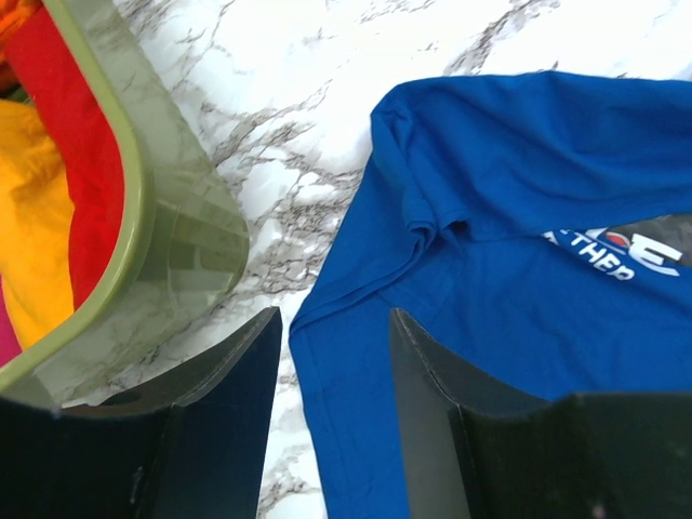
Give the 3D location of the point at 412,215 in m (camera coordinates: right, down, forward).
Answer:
(0.039, -0.030, 0.261)

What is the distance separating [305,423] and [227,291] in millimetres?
123

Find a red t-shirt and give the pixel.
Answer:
[77,194]

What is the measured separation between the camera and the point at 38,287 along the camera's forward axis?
0.930 ft

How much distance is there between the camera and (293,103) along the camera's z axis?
0.358m

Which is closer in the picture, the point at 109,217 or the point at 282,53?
the point at 109,217

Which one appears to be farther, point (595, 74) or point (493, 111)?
point (595, 74)

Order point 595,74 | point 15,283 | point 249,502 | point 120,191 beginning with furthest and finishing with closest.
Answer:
point 595,74 > point 15,283 > point 120,191 > point 249,502

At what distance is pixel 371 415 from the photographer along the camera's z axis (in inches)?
12.73

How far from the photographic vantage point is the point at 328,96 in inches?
13.87

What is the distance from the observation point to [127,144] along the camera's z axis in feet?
0.627

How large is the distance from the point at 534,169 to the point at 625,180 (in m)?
0.054

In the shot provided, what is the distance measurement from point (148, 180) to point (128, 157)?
1.3 centimetres

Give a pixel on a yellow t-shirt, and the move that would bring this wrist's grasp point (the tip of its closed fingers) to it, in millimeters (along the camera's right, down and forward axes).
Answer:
(27, 238), offset (-216, -37, 140)

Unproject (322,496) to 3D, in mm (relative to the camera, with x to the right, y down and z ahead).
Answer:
(-20, 182, 329)

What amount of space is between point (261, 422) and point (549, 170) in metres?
0.252

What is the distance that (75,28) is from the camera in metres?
0.202

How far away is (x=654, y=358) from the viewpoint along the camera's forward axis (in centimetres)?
28.2

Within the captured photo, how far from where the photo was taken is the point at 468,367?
9.2cm
